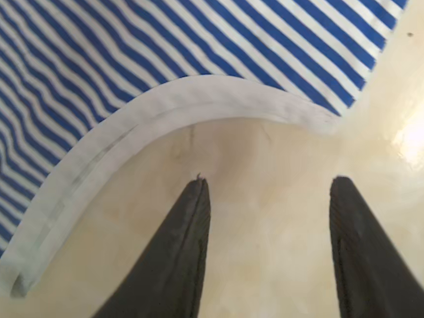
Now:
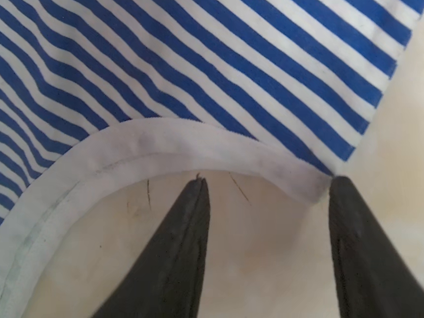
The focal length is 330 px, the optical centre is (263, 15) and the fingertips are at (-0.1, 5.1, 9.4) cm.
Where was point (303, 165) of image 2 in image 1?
[320, 109]
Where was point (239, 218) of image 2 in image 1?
[264, 157]
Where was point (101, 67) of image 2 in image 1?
[169, 33]
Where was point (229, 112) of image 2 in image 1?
[265, 70]
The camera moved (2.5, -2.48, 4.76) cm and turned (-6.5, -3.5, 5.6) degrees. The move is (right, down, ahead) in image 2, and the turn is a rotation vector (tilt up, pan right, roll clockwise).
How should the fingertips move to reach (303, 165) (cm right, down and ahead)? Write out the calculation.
Same point in image 1: (320, 109)
Lens distortion: small
Without the rotation = (320, 109) rotated by (6.5, 3.5, -5.6) degrees = (346, 64)
Disparity in y = 64 - 165 = -101 px
Pixels from centre = 64 - 15 = 49 px
Depth = (focal length * move down - pixels from centre * move ahead) / disparity = (330 * (-2.48) - 49 * 4.76) / (-101) = (-818.4 - 233.24) / (-101) = -1051.64 / (-101) = 10.4 cm
Right of the camera ≈ 1.3 cm
Down from the camera ≈ 4.4 cm
Offset = (right, down, depth) - fingertips = (1.3, 4.4, 10.4) - (-0.1, 5.1, 9.4) = (1.4, -0.7, 1.0) cm
Between the fingers? maybe
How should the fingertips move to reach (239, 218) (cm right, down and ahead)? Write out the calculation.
Same point in image 1: (264, 157)
Lens distortion: small
Without the rotation = (264, 157) rotated by (6.5, 3.5, -5.6) degrees = (295, 113)
Disparity in y = 113 - 218 = -105 px
Pixels from centre = 113 - 15 = 98 px
Depth = (focal length * move down - pixels from centre * move ahead) / disparity = (330 * (-2.48) - 98 * 4.76) / (-105) = (-818.4 - 466.48) / (-105) = -1284.88 / (-105) = 12.2 cm
Right of the camera ≈ -0.9 cm
Down from the camera ≈ 7.0 cm
Offset = (right, down, depth) - fingertips = (-0.9, 7.0, 12.2) - (-0.1, 5.1, 9.4) = (-0.8, 1.9, 2.8) cm
Between the fingers? no
